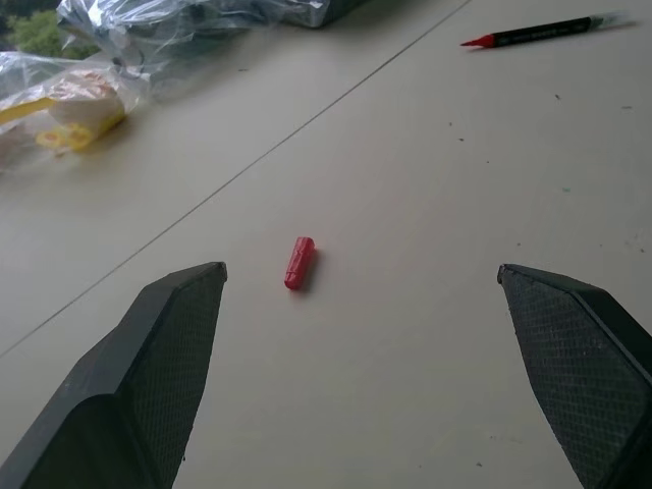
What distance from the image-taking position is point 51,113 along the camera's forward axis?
383 millimetres

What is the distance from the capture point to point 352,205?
0.829 ft

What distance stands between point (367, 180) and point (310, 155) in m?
0.053

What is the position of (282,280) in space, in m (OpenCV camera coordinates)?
(-0.024, 0.019, 0.226)

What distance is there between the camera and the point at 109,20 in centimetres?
43.2

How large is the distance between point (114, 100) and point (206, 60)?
10.4cm

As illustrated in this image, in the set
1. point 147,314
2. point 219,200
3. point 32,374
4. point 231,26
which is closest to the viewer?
point 147,314

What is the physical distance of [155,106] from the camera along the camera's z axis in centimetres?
39.7

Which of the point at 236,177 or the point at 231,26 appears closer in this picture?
the point at 236,177

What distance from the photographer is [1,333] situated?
245mm

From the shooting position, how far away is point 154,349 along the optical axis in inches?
2.53

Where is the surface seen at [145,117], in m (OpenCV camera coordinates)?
(-0.176, -0.125, 0.387)

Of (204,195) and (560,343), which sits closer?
(560,343)

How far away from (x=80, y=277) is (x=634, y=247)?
0.322m

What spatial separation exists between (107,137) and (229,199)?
0.620 ft

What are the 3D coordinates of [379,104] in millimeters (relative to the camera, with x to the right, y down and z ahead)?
(42, -112, 317)

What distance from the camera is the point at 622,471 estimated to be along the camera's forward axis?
0.200 feet

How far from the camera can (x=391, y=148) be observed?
28.2cm

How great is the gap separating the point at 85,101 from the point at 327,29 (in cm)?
25.4

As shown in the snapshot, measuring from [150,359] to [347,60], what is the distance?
0.362 meters

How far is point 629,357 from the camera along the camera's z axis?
6.3 cm

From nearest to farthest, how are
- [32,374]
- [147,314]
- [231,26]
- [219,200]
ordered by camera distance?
[147,314], [32,374], [219,200], [231,26]

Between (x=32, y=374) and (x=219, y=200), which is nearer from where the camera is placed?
(x=32, y=374)
